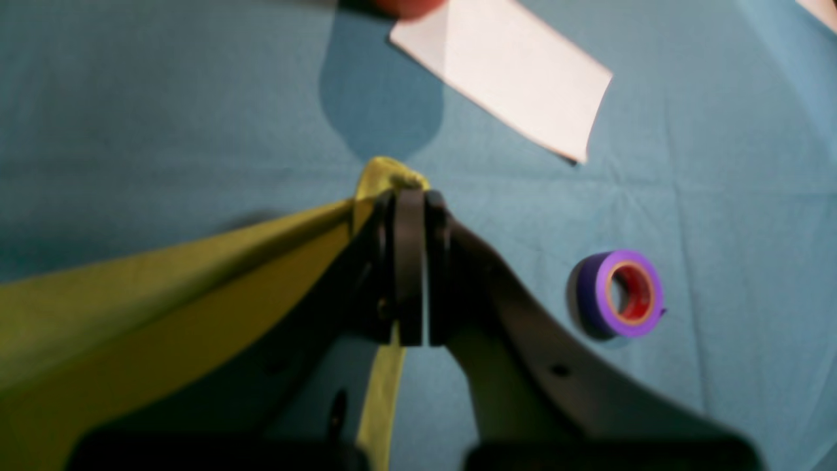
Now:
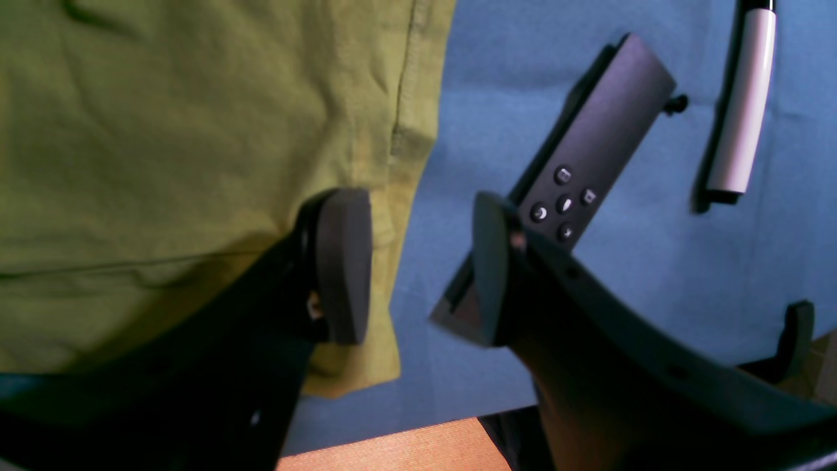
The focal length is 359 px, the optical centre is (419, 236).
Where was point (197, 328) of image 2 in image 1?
on the gripper
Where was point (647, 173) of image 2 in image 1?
out of view
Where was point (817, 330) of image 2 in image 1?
out of view
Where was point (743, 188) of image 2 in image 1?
out of view
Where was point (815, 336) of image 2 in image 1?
out of view
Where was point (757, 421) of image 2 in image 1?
on the gripper
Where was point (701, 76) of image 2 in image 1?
out of view
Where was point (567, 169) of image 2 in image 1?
out of view
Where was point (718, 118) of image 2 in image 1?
out of view
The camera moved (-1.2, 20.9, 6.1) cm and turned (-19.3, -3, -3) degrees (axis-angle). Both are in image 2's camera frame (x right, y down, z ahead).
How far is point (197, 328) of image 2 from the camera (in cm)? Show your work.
In image 1: it moves with the camera, so can't triangulate
Depth by eye ≈ 6.4 cm
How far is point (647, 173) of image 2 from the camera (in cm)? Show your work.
In image 1: out of view, so can't triangulate
Depth by eye ≈ 19.1 cm
